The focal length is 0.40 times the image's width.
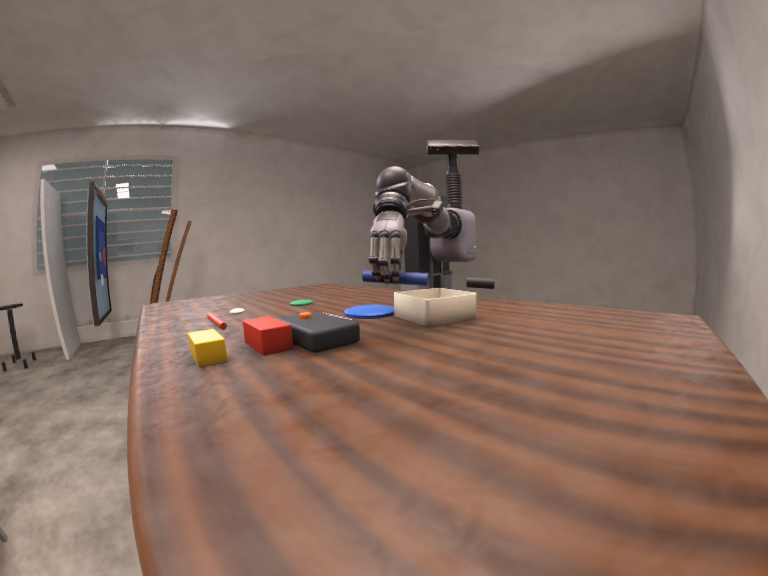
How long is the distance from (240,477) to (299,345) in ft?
0.974

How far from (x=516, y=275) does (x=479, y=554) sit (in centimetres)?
584.4

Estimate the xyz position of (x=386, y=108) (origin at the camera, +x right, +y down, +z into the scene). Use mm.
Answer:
(35, -2546, 3819)

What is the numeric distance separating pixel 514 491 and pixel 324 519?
0.364 feet

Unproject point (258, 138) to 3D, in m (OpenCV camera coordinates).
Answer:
(-2.078, -2.476, 4.346)

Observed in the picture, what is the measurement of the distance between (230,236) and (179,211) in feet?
2.972

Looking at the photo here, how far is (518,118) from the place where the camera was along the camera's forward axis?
3.897 m

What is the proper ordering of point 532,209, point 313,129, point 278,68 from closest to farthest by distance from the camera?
point 278,68, point 313,129, point 532,209

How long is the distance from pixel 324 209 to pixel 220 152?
2.148 metres

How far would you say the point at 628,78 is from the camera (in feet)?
6.986

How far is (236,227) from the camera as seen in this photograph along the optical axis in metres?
4.281

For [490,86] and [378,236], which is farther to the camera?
[490,86]

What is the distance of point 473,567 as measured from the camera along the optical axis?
9.4 centimetres

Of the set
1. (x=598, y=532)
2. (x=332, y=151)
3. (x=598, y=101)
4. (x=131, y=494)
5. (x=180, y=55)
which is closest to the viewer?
(x=598, y=532)

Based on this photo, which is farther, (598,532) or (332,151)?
(332,151)

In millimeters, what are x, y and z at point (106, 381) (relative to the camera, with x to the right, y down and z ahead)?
(-2376, 801, 1758)

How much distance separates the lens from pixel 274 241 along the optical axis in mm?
4757

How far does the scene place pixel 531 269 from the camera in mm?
5156

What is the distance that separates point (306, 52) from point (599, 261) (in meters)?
5.121

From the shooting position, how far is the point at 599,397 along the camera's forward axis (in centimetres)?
23.3

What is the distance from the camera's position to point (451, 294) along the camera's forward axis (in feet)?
2.223

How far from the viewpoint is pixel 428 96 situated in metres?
3.447

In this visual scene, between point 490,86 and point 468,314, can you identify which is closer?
point 468,314
